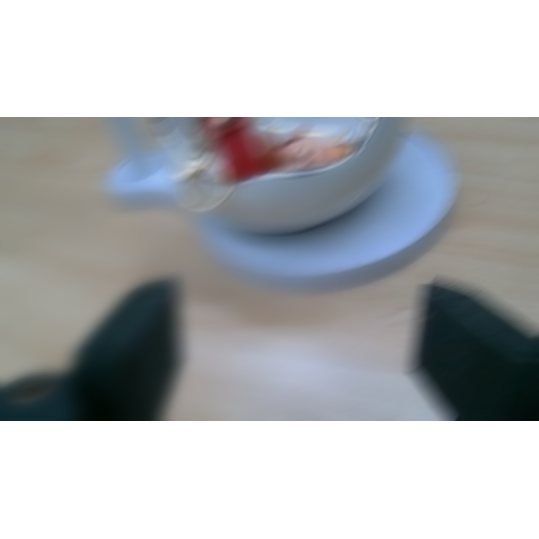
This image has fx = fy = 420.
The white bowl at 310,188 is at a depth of 8 inches.
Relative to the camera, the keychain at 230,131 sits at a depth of 8 inches.
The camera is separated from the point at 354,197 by 8 inches.
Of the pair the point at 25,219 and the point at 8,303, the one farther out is the point at 25,219.
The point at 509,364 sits 3 inches from the camera.
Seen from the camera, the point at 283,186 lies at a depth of 8 inches.
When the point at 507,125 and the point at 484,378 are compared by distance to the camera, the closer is the point at 484,378.
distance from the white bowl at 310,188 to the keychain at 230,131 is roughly 2 inches
